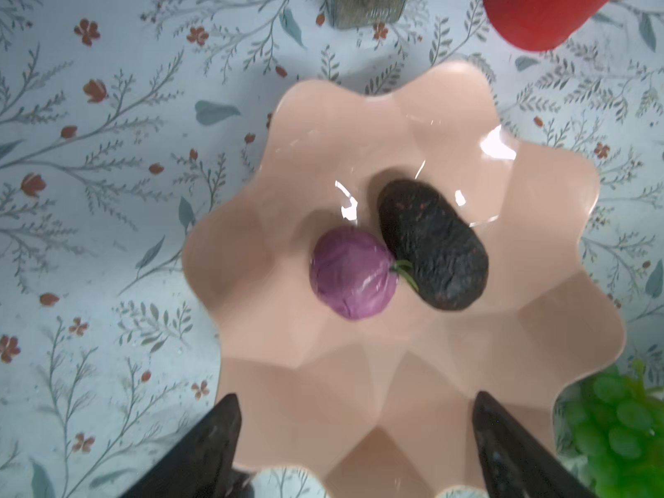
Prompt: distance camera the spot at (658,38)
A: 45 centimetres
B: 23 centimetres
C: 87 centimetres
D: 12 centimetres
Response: B

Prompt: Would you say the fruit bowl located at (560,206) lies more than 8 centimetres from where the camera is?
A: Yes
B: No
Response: A

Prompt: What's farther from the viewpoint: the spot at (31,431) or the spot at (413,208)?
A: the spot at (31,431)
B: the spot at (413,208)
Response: A

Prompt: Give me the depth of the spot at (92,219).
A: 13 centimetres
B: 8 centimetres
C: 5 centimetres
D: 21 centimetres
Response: D

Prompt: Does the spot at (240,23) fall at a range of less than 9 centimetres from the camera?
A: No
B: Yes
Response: A

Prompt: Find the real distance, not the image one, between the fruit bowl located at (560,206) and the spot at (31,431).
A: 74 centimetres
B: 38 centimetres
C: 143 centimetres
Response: B

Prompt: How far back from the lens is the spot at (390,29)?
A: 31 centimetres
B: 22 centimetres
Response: B

